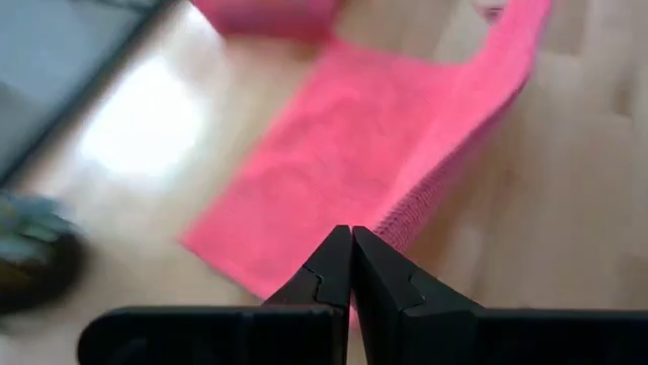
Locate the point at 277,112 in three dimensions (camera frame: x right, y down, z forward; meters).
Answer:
(-0.054, -0.082, 0.367)

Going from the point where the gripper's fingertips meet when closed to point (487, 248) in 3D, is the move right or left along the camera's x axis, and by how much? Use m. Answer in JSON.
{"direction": "right", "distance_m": 0.119}

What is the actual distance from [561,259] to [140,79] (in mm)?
510

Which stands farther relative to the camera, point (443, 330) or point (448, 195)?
point (448, 195)

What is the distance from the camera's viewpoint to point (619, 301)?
229 mm

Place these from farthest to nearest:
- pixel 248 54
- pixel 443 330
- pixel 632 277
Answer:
pixel 248 54, pixel 632 277, pixel 443 330

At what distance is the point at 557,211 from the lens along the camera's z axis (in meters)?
0.26

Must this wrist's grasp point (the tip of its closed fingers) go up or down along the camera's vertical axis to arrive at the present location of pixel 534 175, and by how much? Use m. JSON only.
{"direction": "up", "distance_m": 0.027}

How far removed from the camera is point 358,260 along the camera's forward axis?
8.6 cm

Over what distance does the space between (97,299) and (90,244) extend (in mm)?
61

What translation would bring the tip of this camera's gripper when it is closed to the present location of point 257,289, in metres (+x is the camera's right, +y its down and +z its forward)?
(-0.069, 0.070, 0.171)

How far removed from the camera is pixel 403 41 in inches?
14.95

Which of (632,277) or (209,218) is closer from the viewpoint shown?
(632,277)

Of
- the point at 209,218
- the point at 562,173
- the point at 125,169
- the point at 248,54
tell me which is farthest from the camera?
the point at 248,54

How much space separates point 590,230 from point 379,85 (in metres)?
0.23

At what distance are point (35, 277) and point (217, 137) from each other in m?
0.20

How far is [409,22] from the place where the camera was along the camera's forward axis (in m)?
0.39

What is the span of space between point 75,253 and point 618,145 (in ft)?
1.62

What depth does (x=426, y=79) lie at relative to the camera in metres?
0.35

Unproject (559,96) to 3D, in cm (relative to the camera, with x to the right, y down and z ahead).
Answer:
(22.2, -8.4, 30.9)

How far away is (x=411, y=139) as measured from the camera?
1.035 feet

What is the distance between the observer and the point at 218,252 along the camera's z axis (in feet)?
1.00

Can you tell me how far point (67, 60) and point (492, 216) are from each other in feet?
8.61

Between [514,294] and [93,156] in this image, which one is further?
[93,156]

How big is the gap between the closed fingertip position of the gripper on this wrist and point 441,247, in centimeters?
18.3

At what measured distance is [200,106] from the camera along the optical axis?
1.290ft

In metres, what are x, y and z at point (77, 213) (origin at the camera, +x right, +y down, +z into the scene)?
(-0.274, 0.031, 0.357)
